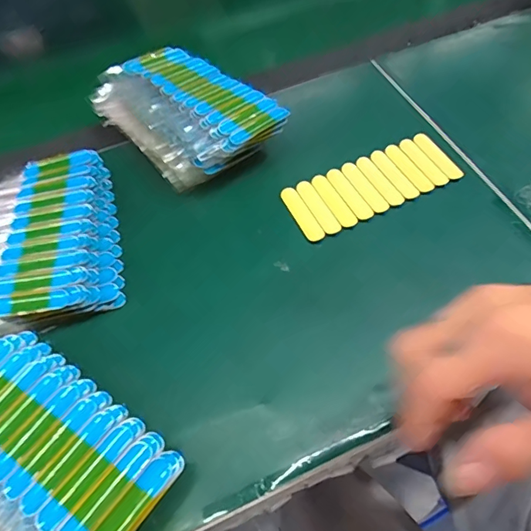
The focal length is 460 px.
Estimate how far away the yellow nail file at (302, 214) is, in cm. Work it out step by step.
Opposite edges: (284, 189), (319, 241)
Physical span ≈ 5.4 cm
Apparent span = sqrt((319 - 284)^2 + (241 - 189)^2) = 63 px
Distance from the camera = focal length * physical span / apparent span = 460 * 5.4 / 63 = 39.4 cm
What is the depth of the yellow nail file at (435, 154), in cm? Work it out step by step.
Opposite edges: (416, 134), (460, 178)
Physical span ≈ 5.7 cm
Apparent span = sqrt((460 - 416)^2 + (178 - 134)^2) = 62 px
Distance from the camera = focal length * physical span / apparent span = 460 * 5.7 / 62 = 42.3 cm
